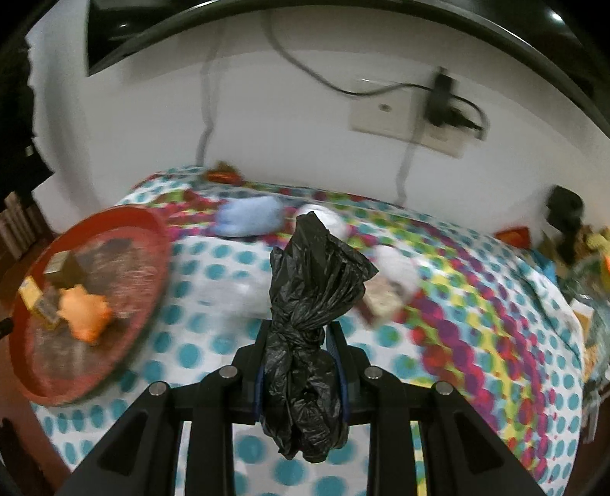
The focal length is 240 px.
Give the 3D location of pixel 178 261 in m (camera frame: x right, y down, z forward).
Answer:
(-0.159, 0.015, 0.266)

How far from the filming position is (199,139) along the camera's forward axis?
0.384 meters

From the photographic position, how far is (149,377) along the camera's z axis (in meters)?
0.158

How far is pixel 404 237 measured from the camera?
0.311m

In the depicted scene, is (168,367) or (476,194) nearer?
(168,367)

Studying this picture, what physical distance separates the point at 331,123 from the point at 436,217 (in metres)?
0.229

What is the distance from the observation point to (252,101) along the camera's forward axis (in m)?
0.316

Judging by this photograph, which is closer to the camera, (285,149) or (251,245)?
(251,245)

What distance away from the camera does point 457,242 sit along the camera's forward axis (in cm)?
30.8

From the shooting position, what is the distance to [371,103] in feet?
0.895

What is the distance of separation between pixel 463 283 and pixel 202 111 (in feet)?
1.598

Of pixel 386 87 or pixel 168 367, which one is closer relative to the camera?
pixel 168 367

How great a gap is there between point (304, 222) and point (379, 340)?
14.0 cm

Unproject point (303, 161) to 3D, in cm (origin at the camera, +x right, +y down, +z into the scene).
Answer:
(-0.3, -14.1, 36.8)

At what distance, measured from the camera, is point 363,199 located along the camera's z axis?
1.223 ft

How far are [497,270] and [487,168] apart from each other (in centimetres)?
15.6

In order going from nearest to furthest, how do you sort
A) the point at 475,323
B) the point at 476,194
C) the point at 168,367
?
1. the point at 168,367
2. the point at 475,323
3. the point at 476,194

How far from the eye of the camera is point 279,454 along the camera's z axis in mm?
124

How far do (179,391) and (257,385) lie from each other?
0.029 meters

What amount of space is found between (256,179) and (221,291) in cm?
24.7

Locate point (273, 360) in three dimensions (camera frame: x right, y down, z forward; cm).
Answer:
(-1.2, 4.3, 8.3)

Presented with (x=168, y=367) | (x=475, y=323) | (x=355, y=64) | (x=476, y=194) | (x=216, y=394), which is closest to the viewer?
(x=216, y=394)

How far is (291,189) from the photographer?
392 mm
